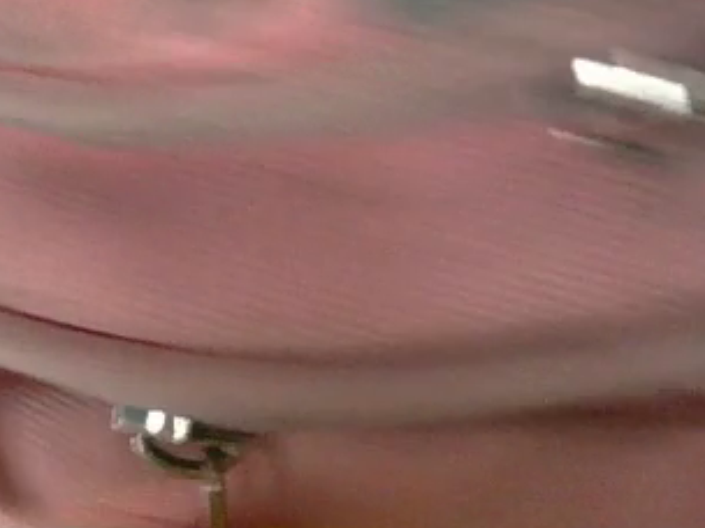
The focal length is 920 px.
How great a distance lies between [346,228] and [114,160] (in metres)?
0.03

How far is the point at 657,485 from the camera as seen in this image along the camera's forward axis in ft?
0.36

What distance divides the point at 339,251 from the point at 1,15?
4.9 cm

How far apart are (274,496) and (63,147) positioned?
0.05 m

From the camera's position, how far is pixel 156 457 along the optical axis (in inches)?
4.24

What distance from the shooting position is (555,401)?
10.6 cm

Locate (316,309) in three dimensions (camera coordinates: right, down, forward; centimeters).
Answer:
(-0.4, 0.5, 10.4)

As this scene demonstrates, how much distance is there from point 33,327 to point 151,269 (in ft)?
0.06

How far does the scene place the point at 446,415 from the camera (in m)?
0.10

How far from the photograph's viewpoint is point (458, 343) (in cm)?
10.4

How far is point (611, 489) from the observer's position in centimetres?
10.9

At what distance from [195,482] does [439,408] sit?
0.097ft

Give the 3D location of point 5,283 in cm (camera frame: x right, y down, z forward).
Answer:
(-4.2, 0.2, 10.6)

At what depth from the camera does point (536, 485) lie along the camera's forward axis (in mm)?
107

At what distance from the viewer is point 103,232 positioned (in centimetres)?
10.3

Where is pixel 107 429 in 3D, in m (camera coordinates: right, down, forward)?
(-0.030, 0.020, 0.110)

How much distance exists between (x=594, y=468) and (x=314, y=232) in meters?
0.04

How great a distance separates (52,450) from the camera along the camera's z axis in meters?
0.11
